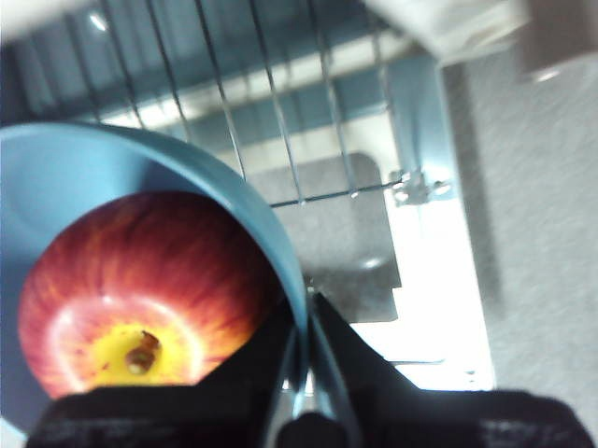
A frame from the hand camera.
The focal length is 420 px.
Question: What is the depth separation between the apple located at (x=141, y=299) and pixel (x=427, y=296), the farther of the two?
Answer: 5.5 in

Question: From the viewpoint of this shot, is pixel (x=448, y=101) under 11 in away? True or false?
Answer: true

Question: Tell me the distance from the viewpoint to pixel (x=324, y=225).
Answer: 10.1 in

